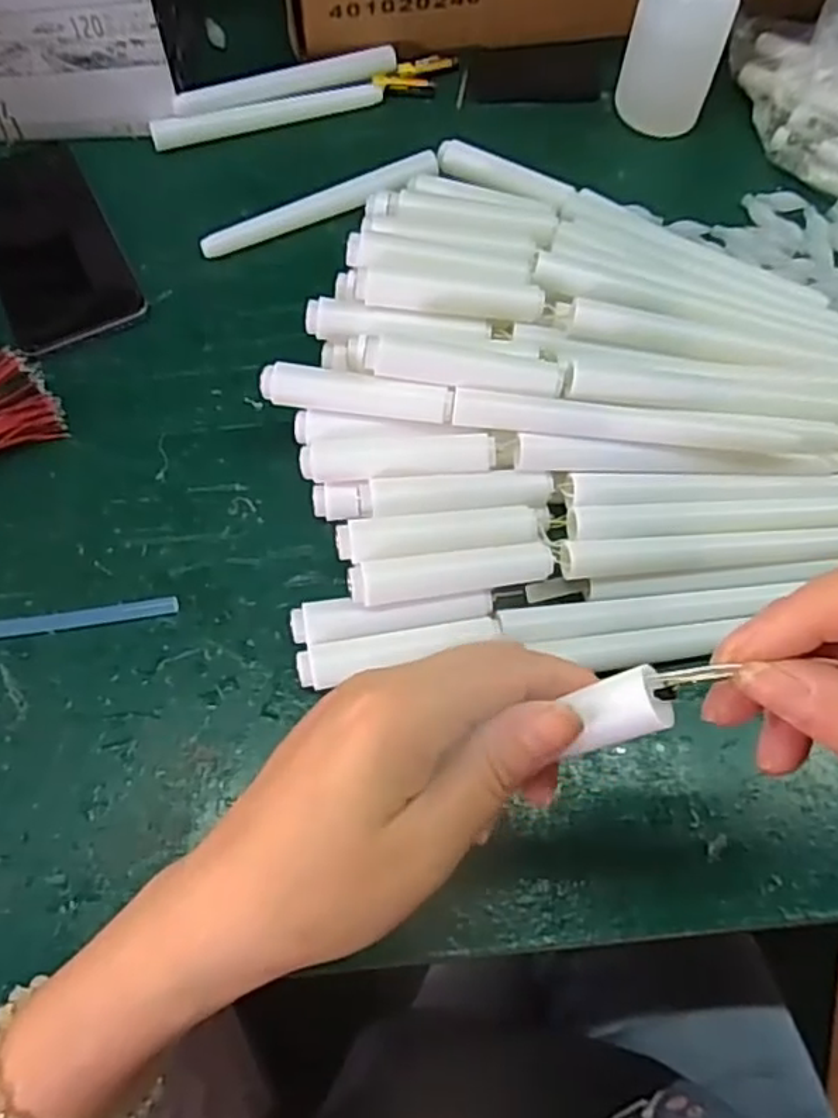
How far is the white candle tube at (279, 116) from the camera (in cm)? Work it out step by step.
Edges: (150, 137), (383, 96)
True size ≈ 15.0 cm
Apparent size = √((383 - 150)² + (137 - 96)²) = 237 px
Focal length ≈ 790 px
Distance from the camera = focal length × true size / apparent size = 790 × 15.0 / 237 = 50.0 cm
